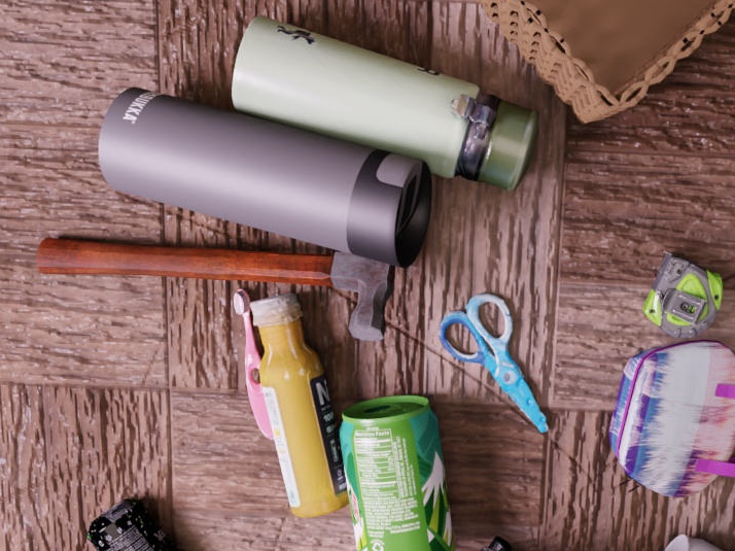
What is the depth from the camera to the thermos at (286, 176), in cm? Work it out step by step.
Opposite edges: (99, 130), (430, 216)
Real size across the view ≈ 26.3 cm
Size in pixels = √((430 − 99)² + (216 − 130)²) = 342 px
Focal length ≈ 940 px
Depth = focal length × real size ÷ size in pixels = 940 × 26.3 ÷ 342 = 72.3 cm
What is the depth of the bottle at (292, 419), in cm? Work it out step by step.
Opposite edges: (274, 296), (325, 515)
Real size across the view ≈ 19.1 cm
Size in pixels = √((325 − 274)² + (515 − 296)²) = 225 px
Depth = focal length × real size ÷ size in pixels = 940 × 19.1 ÷ 225 = 79.8 cm
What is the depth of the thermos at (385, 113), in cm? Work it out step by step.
Opposite edges: (235, 55), (532, 152)
Real size across the view ≈ 24.3 cm
Size in pixels = √((532 − 235)² + (152 − 55)²) = 312 px
Depth = focal length × real size ÷ size in pixels = 940 × 24.3 ÷ 312 = 73.2 cm
